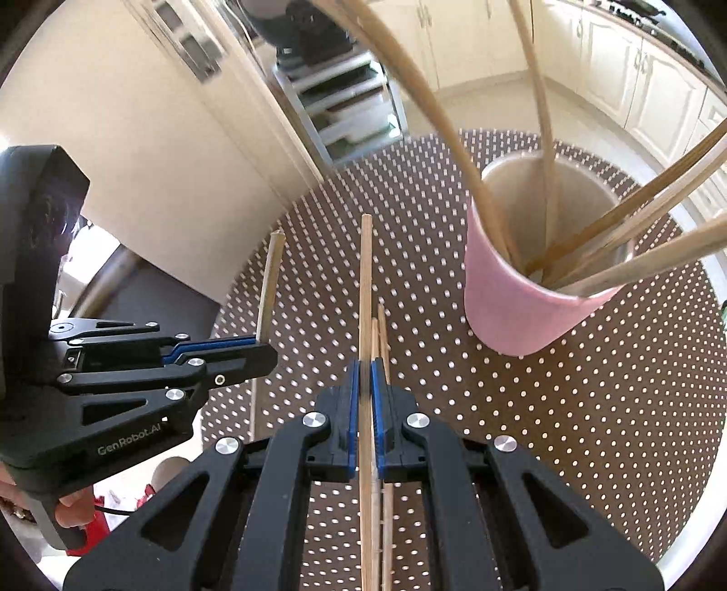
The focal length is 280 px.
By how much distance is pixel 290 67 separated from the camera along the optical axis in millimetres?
550

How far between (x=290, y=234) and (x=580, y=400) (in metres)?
0.299

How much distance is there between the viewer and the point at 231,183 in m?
0.302

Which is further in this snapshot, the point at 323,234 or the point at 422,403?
the point at 323,234

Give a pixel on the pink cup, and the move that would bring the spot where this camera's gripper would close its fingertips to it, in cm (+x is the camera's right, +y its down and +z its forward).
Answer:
(505,309), offset (6.6, -3.0, -0.8)

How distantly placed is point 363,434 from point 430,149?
28.1 cm

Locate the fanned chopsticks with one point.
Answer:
(645, 218)

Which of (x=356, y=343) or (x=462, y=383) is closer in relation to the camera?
(x=462, y=383)

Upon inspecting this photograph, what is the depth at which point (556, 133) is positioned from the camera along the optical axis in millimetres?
1011

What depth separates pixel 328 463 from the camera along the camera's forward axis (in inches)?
2.66

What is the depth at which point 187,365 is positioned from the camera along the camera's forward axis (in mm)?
97

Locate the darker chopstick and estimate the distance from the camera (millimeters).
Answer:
[366,282], 130 millimeters

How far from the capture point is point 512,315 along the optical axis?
0.119m

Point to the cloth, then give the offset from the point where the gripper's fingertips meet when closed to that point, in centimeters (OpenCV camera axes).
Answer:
[545, 432], offset (12.4, 5.6, 1.6)

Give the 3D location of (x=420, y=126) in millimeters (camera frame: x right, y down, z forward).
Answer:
(304, -891, 1249)

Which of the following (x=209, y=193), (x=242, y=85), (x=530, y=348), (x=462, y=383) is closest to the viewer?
(x=530, y=348)

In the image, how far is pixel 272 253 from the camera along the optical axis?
0.142 metres

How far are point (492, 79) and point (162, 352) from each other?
80.72 inches

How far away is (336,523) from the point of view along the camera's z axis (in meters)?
0.162

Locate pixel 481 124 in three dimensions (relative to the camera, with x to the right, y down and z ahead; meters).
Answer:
(0.614, -0.889, 1.157)

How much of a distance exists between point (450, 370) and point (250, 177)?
31.1cm

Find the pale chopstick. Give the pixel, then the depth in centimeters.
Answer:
(271,277), 14.4 centimeters
